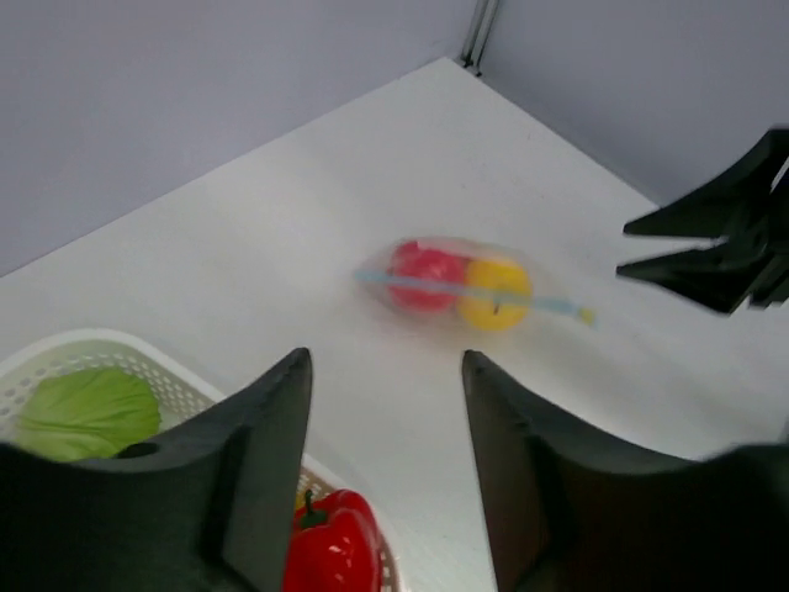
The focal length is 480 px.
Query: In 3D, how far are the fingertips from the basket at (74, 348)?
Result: 34.3cm.
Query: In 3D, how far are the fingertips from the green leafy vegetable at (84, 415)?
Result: 30.8cm.
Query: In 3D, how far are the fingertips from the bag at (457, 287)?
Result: 33.4cm.
